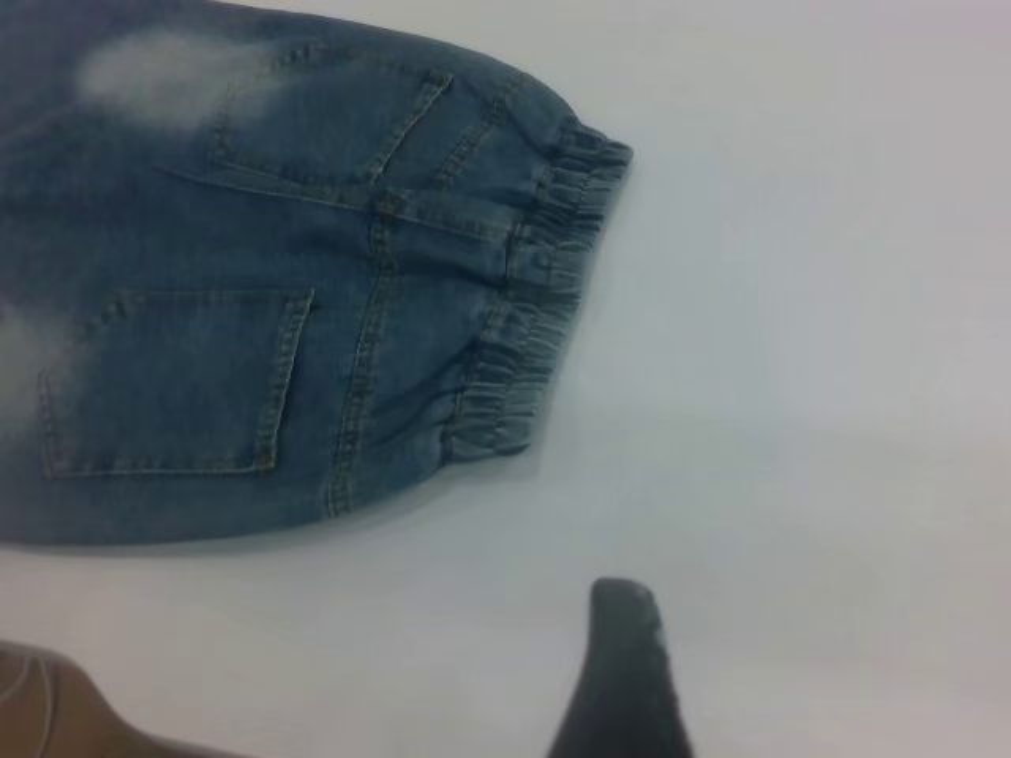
The 3D distance between the hem seen at [528, 327] and the gathered denim seen at [296, 237] comes to fifteen centimetres.
The width across the hem works out to four centimetres.
